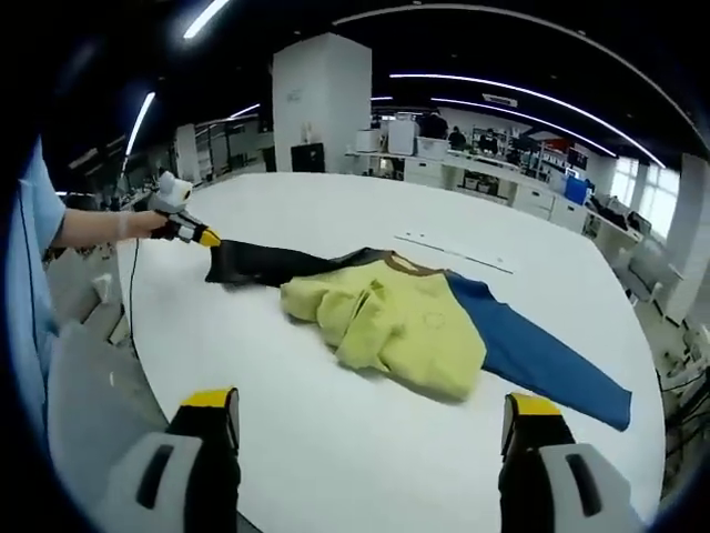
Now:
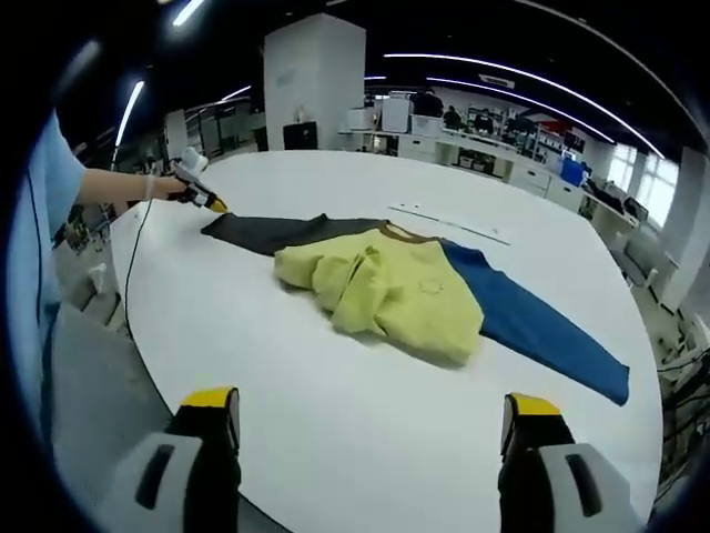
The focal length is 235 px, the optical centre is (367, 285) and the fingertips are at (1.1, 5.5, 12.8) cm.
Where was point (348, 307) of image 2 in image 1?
[352, 343]
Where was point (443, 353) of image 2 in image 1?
[446, 390]
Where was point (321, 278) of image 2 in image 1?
[325, 313]
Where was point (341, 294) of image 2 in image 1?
[345, 330]
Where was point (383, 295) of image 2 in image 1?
[387, 332]
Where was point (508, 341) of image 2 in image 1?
[511, 375]
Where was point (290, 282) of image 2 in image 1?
[295, 315]
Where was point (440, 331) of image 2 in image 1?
[444, 367]
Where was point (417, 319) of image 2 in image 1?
[421, 355]
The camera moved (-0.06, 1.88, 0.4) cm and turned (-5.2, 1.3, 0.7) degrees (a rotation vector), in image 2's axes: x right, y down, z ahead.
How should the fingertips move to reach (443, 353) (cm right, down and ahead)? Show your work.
In image 1: (446, 390)
Lens distortion: too large to triangulate
Depth by eye: about 23.7 cm
Right of the camera: about 8.2 cm
Down from the camera: about 7.4 cm
Offset = (right, down, depth) - fingertips = (8.2, 7.4, 23.7) - (1.1, 5.5, 12.8) = (7.1, 1.9, 10.9) cm
If I closed now, would that point be between the fingertips? no
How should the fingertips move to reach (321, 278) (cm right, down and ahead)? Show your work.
In image 1: (325, 313)
Lens distortion: too large to triangulate
Depth by eye: about 30.5 cm
Right of the camera = (x - centre x) * depth / focal length = (321 - 367) * 30.5 / 235 = -6.0 cm
Down from the camera = (y - centre y) * depth / focal length = (278 - 285) * 30.5 / 235 = -0.9 cm
Offset = (right, down, depth) - fingertips = (-6.0, -0.9, 30.5) - (1.1, 5.5, 12.8) = (-7.1, -6.4, 17.7) cm
If I closed now, would that point be between the fingertips? no
